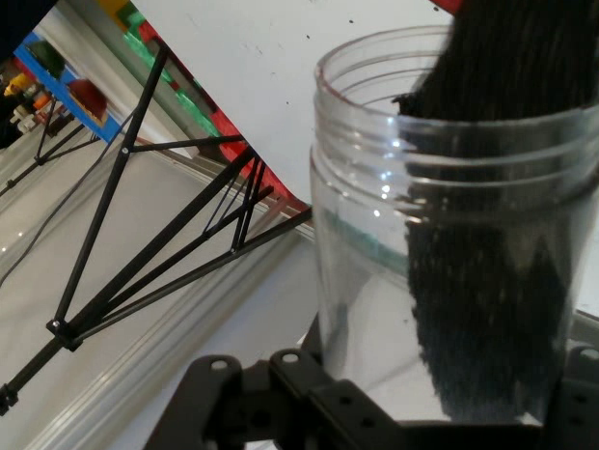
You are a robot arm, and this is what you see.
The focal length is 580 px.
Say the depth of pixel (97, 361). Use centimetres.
137.2
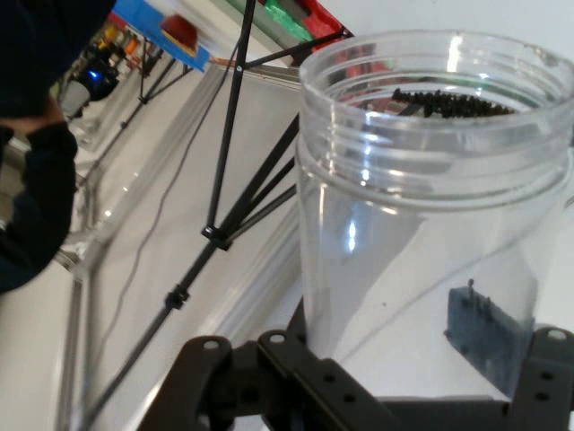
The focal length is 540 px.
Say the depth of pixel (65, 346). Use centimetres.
257.6
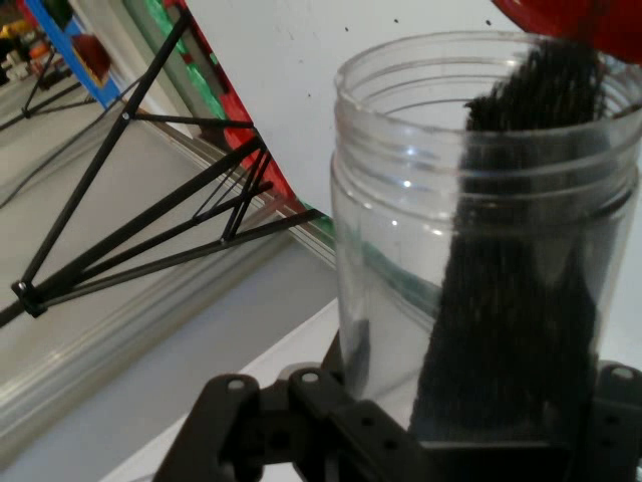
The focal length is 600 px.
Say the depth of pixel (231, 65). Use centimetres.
74.0
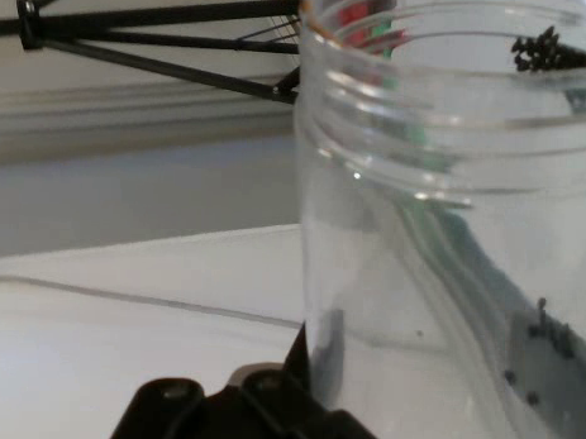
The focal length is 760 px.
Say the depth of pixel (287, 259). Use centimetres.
95.4
